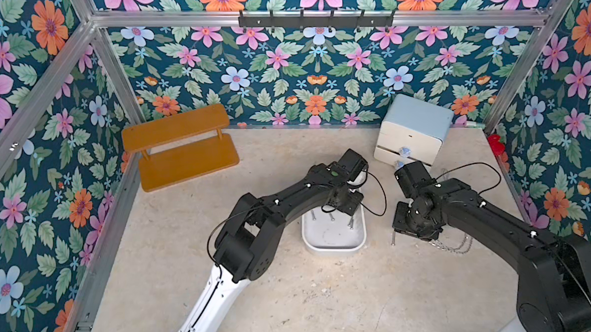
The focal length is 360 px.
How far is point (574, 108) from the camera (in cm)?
88.9
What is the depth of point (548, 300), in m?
0.451
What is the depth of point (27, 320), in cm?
76.6
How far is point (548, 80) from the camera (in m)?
0.984
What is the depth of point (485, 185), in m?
1.095
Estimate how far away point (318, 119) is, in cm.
124.0
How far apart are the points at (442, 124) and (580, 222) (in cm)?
39.9
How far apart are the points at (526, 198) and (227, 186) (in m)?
0.889
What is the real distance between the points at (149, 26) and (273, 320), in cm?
82.4
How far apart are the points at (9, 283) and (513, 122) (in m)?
1.367
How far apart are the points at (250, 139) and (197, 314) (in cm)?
64.7
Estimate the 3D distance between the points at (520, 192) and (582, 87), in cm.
36.1
